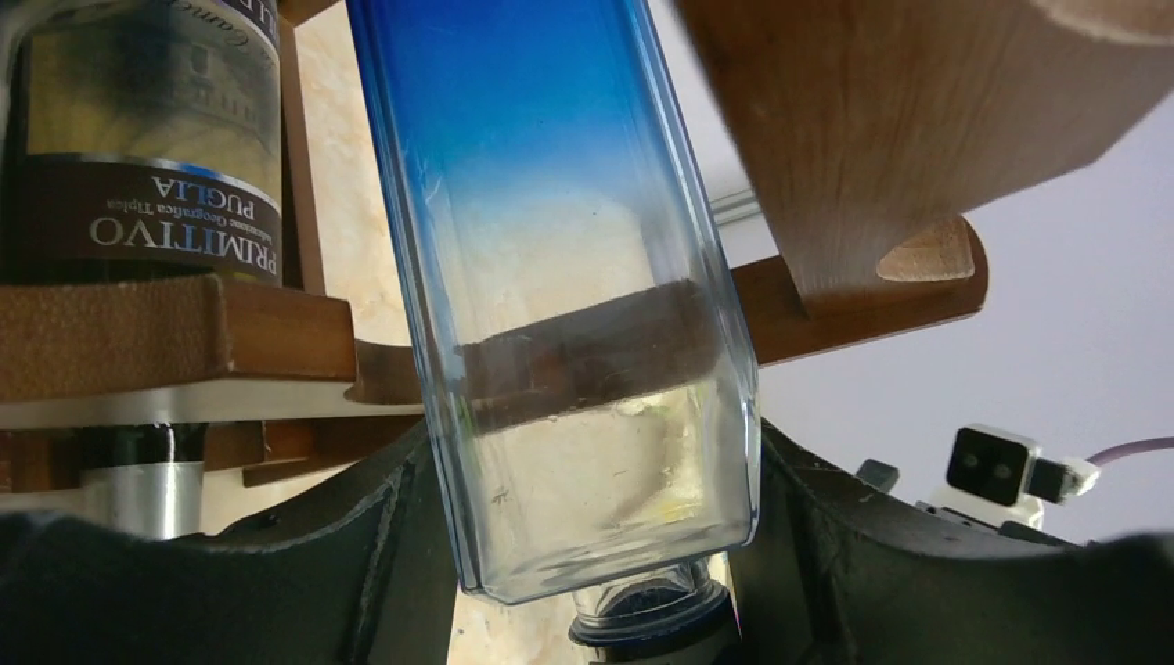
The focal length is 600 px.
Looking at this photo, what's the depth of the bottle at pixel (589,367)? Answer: 99 mm
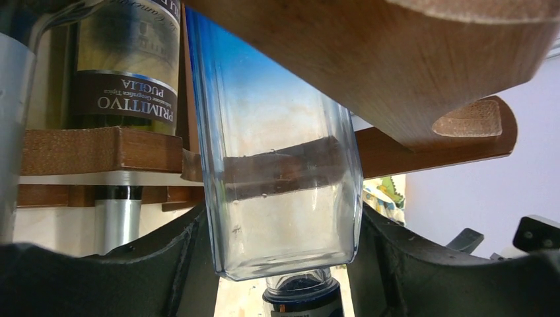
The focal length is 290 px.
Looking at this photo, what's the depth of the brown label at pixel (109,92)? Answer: 181 mm
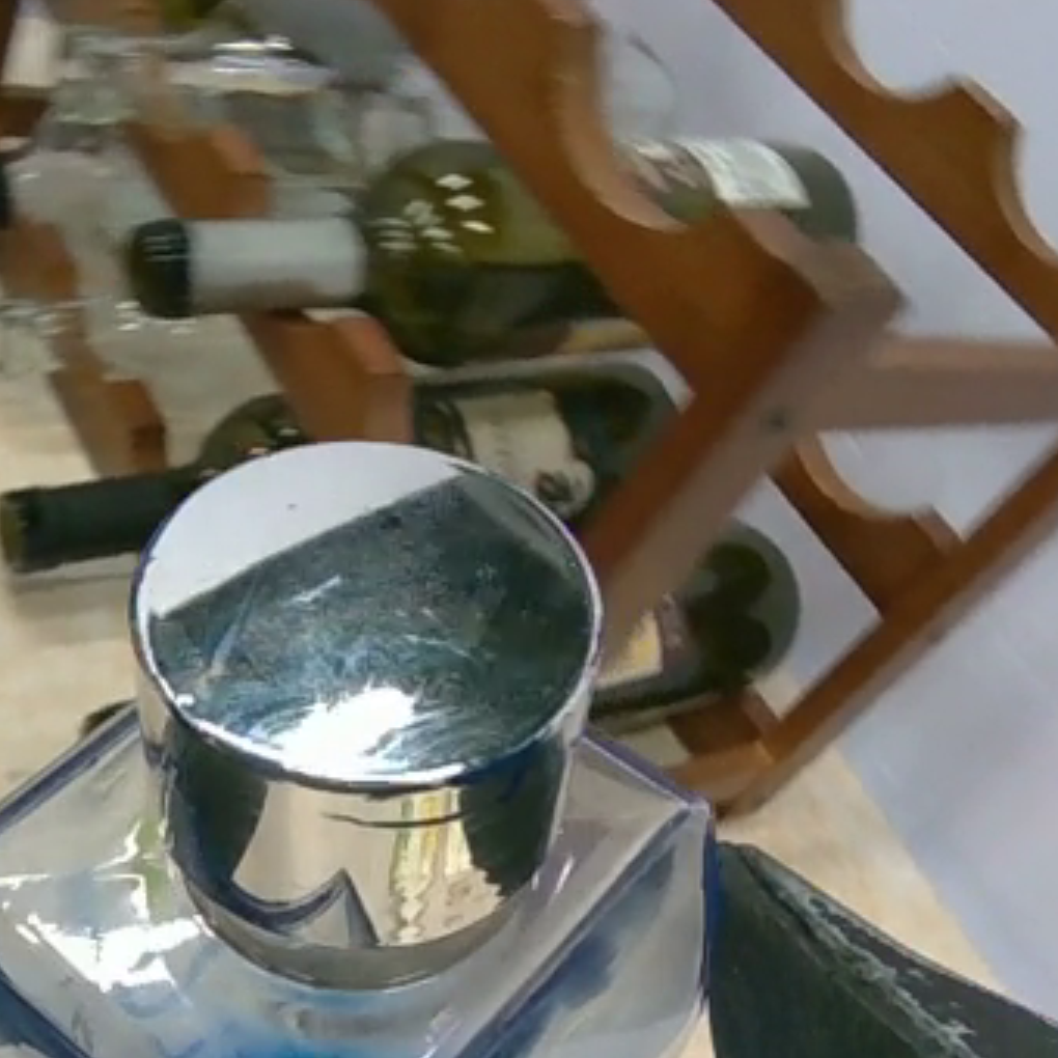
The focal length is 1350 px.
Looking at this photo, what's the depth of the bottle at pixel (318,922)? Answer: 111 mm
